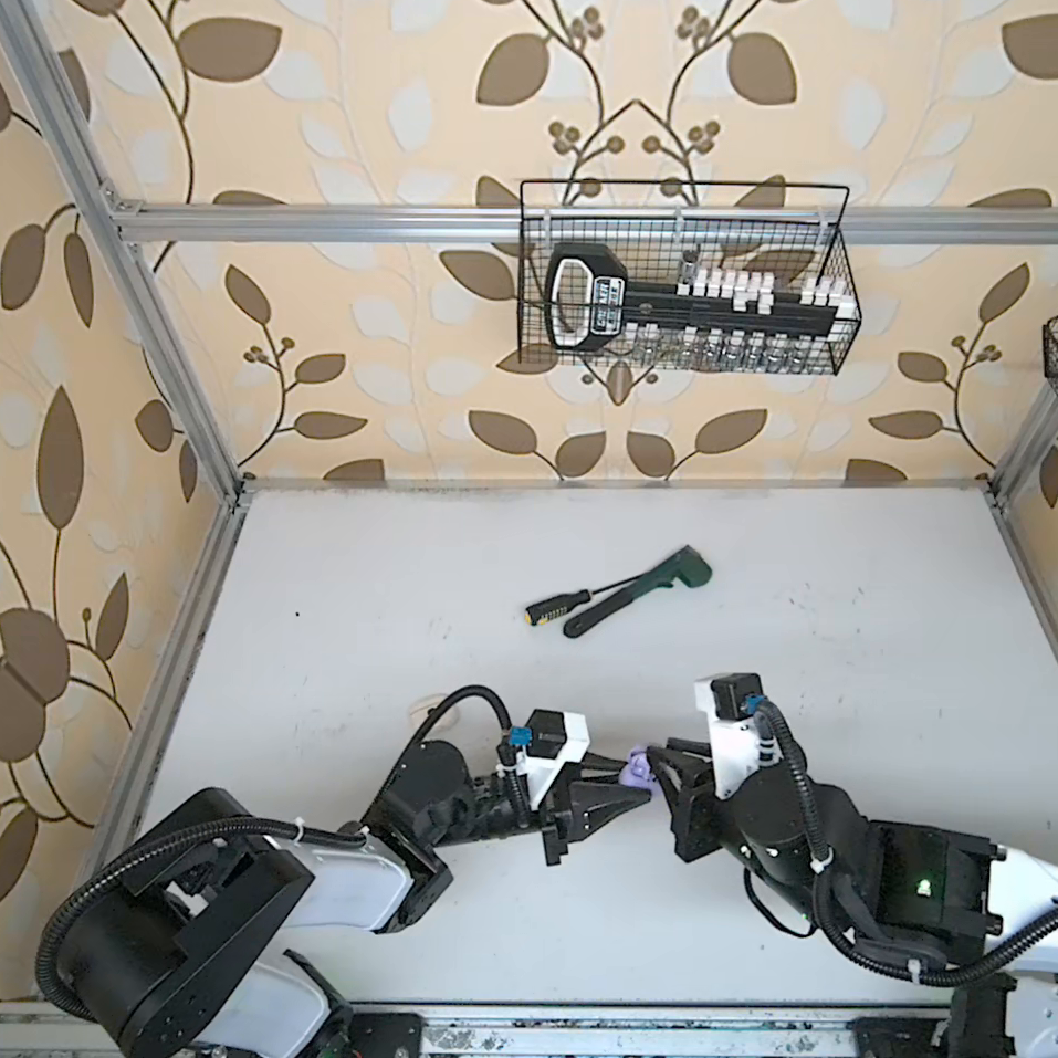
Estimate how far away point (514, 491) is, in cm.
122.5
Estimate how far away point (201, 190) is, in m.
0.923
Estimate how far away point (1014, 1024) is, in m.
0.634
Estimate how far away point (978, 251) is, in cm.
97.1
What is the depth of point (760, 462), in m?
1.232
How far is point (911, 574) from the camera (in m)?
1.128
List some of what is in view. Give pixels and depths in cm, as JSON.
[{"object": "green pipe wrench", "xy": [684, 566], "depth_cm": 110.9}, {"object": "black socket tool set", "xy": [592, 301], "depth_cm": 84.8}, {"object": "black yellow screwdriver", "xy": [544, 611], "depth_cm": 105.8}]
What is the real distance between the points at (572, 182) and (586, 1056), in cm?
90.2
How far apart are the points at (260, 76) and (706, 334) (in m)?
0.532
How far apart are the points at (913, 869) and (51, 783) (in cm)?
83.8
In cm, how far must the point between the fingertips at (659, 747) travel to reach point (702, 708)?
10.2
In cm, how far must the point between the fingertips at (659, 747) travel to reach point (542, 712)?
12.0
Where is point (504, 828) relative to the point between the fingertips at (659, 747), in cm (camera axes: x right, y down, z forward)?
-13.5, 6.7, -1.4
